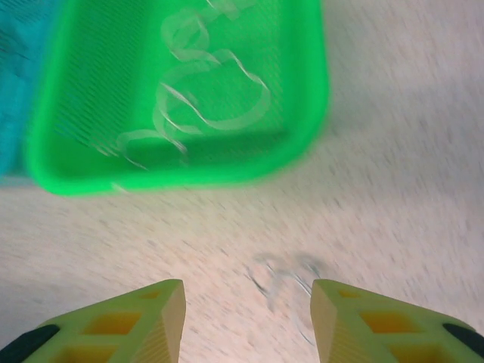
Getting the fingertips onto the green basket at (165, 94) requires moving 9.7 centimeters to the left, 1.2 centimeters up and 30.0 centimeters forward.
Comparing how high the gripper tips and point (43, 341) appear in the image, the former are higher.
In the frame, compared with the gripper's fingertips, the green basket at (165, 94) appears higher.
